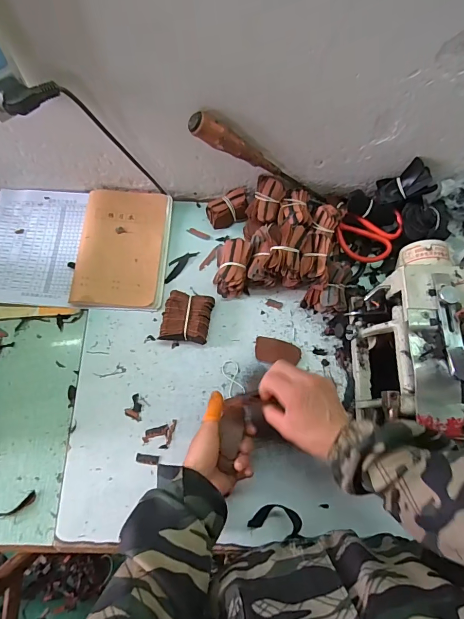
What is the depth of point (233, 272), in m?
0.585
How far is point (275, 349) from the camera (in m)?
0.590
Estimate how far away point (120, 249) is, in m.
0.616
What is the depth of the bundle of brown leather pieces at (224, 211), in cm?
65.0
